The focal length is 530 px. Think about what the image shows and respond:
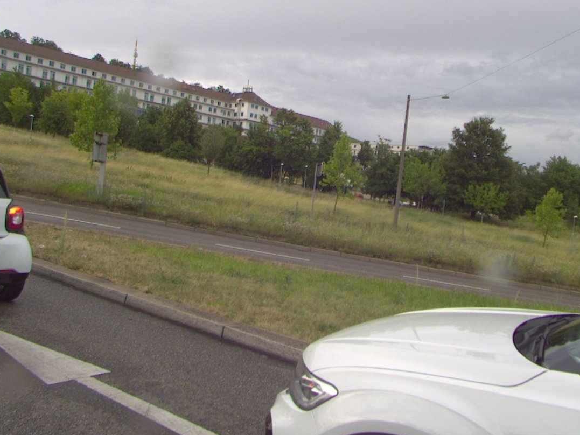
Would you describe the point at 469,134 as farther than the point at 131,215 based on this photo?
Yes

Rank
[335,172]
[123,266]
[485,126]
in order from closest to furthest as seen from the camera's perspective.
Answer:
[123,266], [335,172], [485,126]

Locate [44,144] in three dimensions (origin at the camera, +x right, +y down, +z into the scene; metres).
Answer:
(-28.66, -8.30, 64.07)

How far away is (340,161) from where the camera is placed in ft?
153

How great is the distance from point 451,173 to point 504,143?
9.22 meters

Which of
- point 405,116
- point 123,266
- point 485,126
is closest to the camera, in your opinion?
point 123,266

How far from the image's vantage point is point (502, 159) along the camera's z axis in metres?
74.9

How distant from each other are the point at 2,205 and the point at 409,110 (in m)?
39.5

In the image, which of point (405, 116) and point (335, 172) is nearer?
point (405, 116)

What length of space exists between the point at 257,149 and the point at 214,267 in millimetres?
70177

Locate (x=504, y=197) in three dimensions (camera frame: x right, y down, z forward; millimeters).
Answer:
(27997, -2547, 67393)

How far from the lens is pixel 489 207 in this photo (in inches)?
2639

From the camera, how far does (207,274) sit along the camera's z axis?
30.9 ft

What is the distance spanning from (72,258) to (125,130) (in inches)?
2186

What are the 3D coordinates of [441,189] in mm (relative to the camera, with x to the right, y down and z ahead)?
(19220, -3446, 65867)

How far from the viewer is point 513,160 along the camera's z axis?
74.3 meters

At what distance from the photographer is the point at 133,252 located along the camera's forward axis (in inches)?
431

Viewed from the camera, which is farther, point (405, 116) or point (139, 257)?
point (405, 116)

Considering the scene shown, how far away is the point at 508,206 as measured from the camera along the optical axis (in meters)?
72.7

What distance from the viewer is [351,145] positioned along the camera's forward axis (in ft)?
149

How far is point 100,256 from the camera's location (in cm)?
927

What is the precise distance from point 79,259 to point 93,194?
13754mm

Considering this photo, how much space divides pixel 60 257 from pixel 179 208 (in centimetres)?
1310
